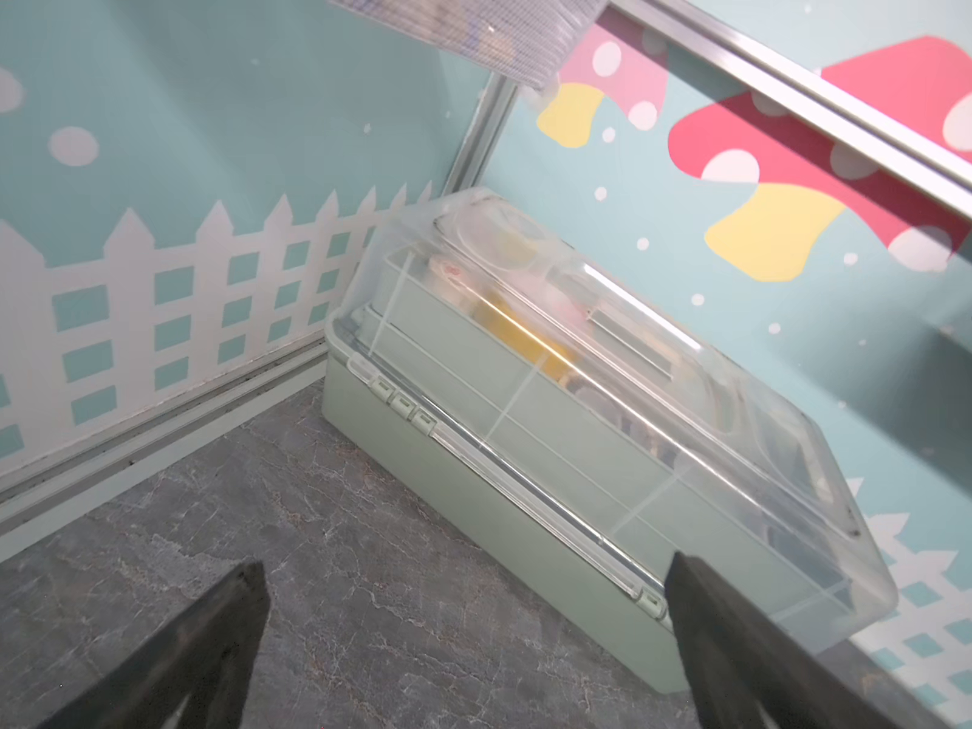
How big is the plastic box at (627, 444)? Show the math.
True size ≈ 37.2 cm
Endpoints: (369, 247), (865, 626)
Apparent size = √((865 - 369)² + (626 - 247)²) = 624 px
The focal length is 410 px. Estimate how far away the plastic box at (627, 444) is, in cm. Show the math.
Depth = focal length · true size / apparent size = 410 · 37.2 / 624 = 24.4 cm
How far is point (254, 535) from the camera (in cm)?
30.6
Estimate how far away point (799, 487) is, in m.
0.27
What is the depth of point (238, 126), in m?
0.28
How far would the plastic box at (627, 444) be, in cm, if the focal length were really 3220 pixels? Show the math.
Depth = focal length · true size / apparent size = 3220 · 37.2 / 624 = 192.0 cm
